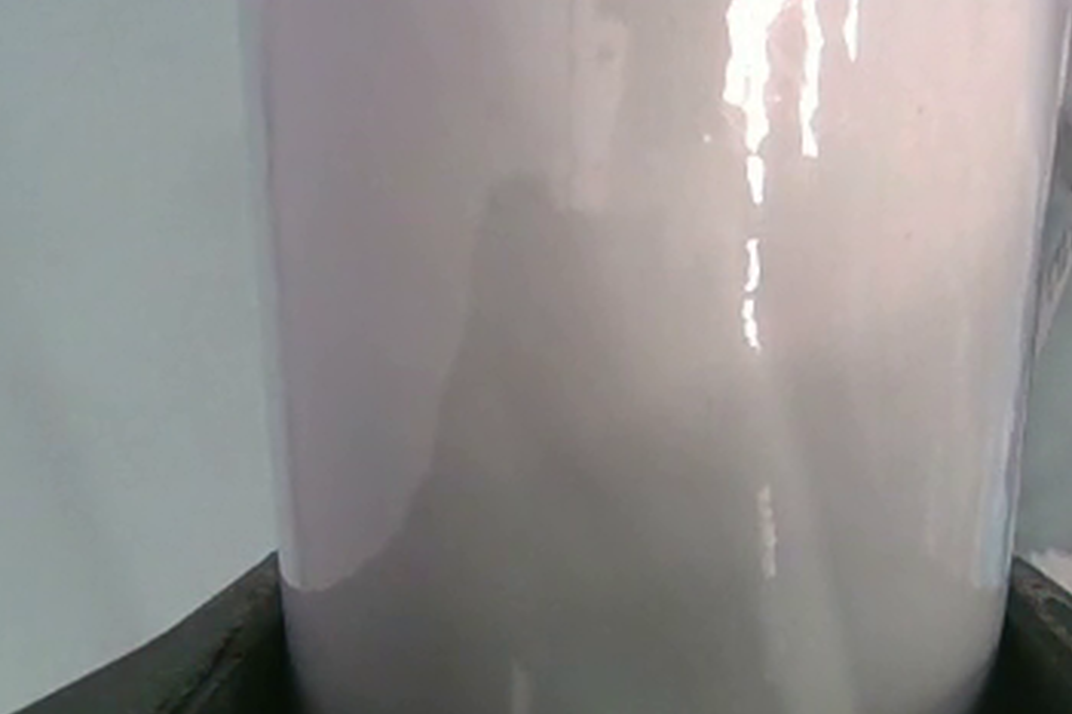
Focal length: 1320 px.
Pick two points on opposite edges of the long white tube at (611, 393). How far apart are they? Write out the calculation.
True size ≈ 5.4 cm
Edges: (283, 393), (1021, 393)
Apparent size = 1021 − 283 = 738 px
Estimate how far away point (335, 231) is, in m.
0.09
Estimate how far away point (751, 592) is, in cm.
8.7
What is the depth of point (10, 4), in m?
0.48
